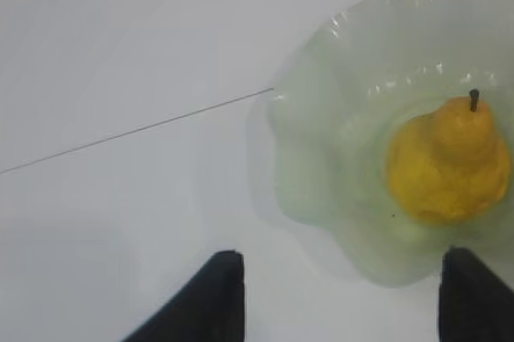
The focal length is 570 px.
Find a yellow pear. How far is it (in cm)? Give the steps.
Position in the image: (449, 165)
Edge pixels: (392, 193), (502, 138)
Apparent size = sqrt((502 - 392)**2 + (193 - 138)**2) = 123 px
Actual size ~ 7.1 cm
Distance = focal length * actual size / apparent size = 570 * 7.1 / 123 = 32.9 cm
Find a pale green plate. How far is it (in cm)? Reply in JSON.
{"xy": [420, 43], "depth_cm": 41.4}
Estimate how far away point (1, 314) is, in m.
0.39
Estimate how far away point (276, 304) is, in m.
0.36
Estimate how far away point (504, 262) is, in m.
0.31
